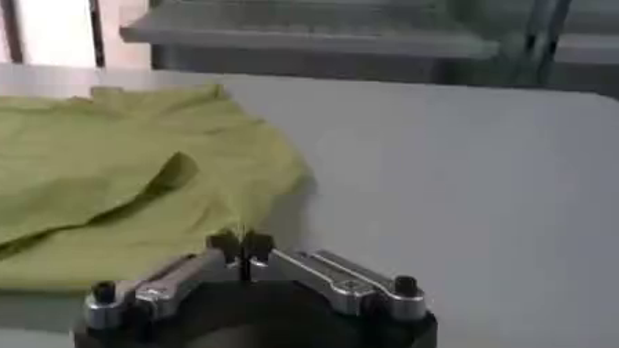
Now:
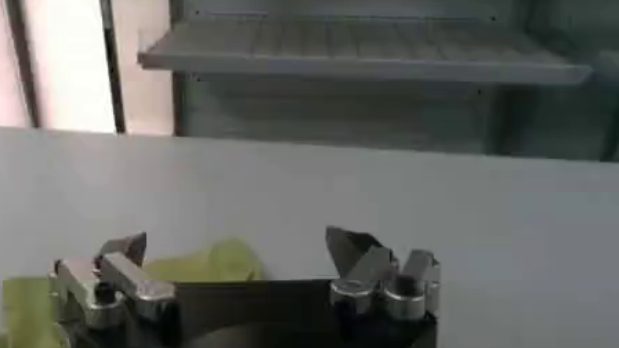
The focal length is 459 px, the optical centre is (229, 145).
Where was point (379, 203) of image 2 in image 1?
[281, 101]
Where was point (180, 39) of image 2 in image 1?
[158, 17]
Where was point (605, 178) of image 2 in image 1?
[444, 92]
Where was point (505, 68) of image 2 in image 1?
[428, 42]
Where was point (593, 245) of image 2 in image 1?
[413, 119]
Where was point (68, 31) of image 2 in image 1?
[56, 15]
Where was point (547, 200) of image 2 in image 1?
[397, 101]
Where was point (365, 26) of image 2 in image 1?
[320, 11]
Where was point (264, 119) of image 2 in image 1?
hidden
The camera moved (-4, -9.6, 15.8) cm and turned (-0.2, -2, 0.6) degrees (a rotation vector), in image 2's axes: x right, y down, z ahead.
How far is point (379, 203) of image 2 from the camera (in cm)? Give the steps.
In image 1: (281, 101)
Lens distortion: small
With the camera's turn undone = (281, 101) rotated by (0.2, 2, -0.6) degrees = (297, 99)
Parallax in y = 99 - 203 = -104 px
Pixels from centre = 99 - 145 = -46 px
Depth = (focal length × move down - pixels from centre × move ahead) / parallax = (459 × (-9.6) - (-46) × 15.8) / (-104) = (-4406.4 - (-726.8)) / (-104) = -3679.6 / (-104) = 35.4 cm
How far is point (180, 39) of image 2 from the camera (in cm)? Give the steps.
In image 1: (158, 17)
Lens distortion: small
With the camera's turn undone = (158, 17) rotated by (0.2, 2, -0.6) degrees = (173, 17)
Parallax in y = 17 - 39 = -22 px
Pixels from centre = 17 - 145 = -128 px
Depth = (focal length × move down - pixels from centre × move ahead) / parallax = (459 × (-9.6) - (-128) × 15.8) / (-22) = (-4406.4 - (-2022.4)) / (-22) = -2384 / (-22) = 108.4 cm
